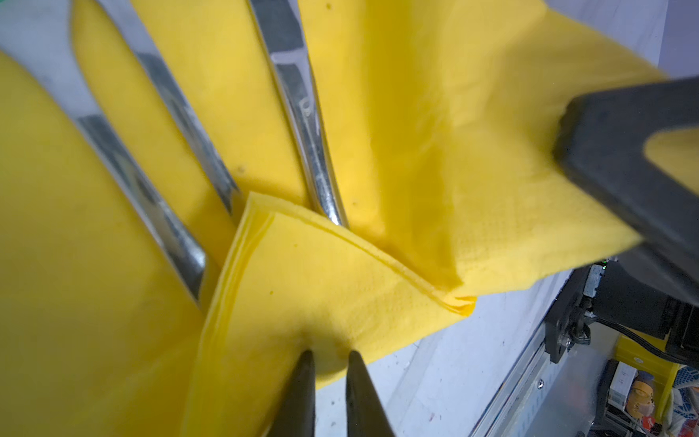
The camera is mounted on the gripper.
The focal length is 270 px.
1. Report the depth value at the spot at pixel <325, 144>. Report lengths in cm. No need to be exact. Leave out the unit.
8
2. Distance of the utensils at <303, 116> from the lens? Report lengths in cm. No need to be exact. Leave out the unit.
8
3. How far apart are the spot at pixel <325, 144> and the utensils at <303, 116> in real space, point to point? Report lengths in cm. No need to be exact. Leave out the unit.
1
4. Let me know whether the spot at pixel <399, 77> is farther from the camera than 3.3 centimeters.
Yes
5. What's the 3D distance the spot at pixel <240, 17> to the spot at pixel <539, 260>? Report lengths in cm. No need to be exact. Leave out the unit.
10
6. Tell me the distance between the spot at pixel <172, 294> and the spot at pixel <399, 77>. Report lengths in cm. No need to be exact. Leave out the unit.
8
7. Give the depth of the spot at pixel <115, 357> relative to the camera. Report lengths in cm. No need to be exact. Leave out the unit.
6
